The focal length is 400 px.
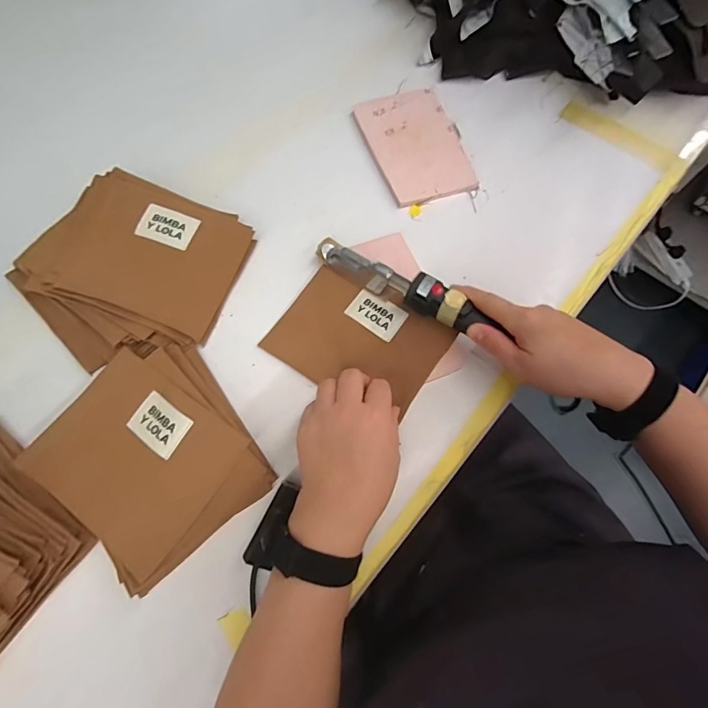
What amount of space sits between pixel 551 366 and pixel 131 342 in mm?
398

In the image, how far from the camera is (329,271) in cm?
45.1

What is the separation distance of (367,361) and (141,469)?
232 millimetres

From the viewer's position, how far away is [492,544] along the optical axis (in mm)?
438

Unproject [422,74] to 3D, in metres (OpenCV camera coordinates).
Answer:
(0.098, -0.402, 0.581)

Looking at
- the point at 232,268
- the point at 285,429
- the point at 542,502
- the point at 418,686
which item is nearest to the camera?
the point at 418,686

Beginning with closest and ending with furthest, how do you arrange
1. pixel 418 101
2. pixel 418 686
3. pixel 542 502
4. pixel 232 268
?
pixel 418 686 < pixel 232 268 < pixel 542 502 < pixel 418 101

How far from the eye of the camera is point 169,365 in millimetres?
405

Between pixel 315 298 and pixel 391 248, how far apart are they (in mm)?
110

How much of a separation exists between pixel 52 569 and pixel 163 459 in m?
0.116

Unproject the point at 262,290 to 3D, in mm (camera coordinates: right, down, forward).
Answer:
(-104, -72, 457)

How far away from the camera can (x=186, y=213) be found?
44.6 centimetres

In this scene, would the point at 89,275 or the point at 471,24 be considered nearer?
the point at 89,275

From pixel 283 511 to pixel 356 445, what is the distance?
82mm

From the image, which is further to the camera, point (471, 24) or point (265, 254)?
point (471, 24)

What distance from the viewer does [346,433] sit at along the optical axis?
0.321 meters

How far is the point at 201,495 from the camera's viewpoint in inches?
14.02

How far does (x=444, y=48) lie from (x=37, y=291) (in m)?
0.604

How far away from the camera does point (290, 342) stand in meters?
0.426

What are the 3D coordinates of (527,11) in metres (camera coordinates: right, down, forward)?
(0.220, -0.434, 0.512)

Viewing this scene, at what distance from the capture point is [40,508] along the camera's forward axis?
35.8 cm

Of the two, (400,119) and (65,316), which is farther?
(400,119)

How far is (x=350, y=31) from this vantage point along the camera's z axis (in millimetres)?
689
